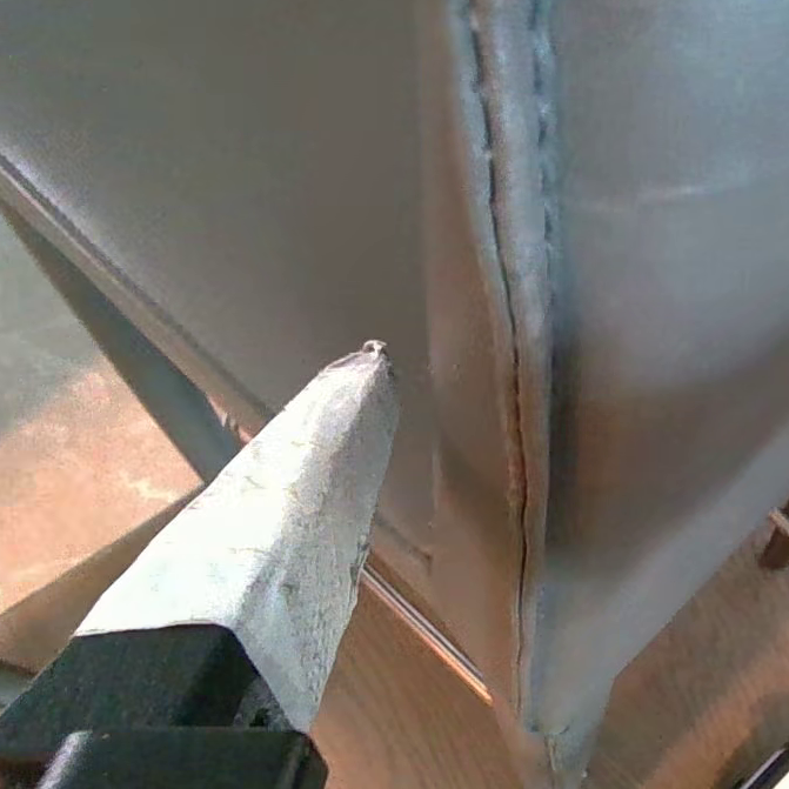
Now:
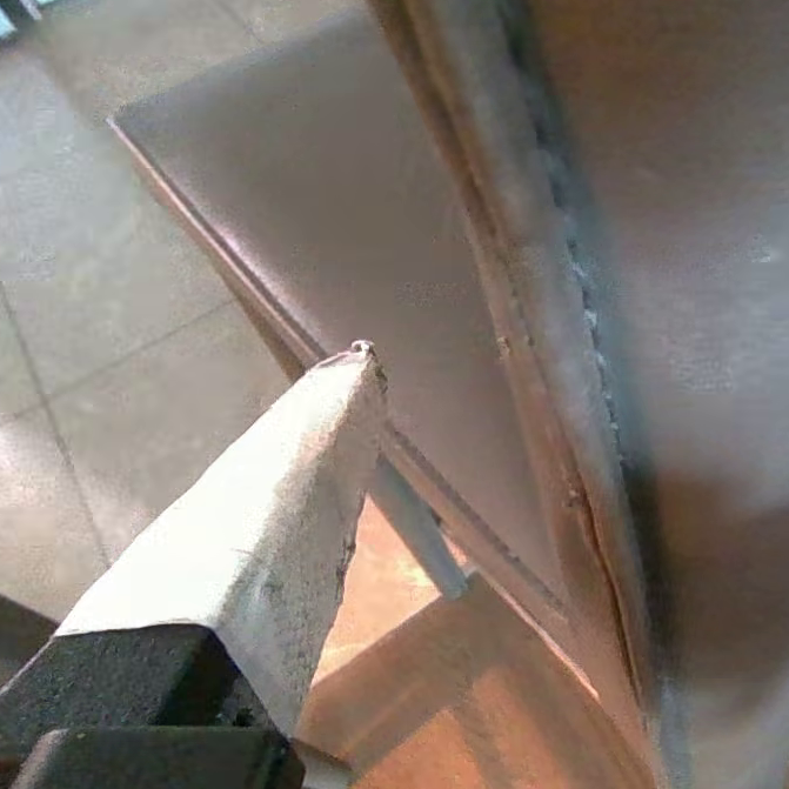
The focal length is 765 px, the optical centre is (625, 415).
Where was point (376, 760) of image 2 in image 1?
hidden
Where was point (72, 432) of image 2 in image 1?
out of view
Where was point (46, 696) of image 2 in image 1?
on the gripper
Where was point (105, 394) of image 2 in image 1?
out of view
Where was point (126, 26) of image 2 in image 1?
out of view
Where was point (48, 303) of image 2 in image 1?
out of view
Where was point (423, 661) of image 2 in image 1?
hidden
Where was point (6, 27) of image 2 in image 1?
out of view
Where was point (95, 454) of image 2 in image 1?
out of view
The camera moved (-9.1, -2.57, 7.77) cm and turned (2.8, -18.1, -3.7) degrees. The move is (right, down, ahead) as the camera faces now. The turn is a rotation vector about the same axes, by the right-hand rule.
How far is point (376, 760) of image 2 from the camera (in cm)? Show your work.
Match in image 1: hidden, so can't triangulate
Estimated depth ~ 70.4 cm
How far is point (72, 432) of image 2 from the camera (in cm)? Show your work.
Match in image 1: out of view, so can't triangulate
Estimated depth ~ 93.5 cm
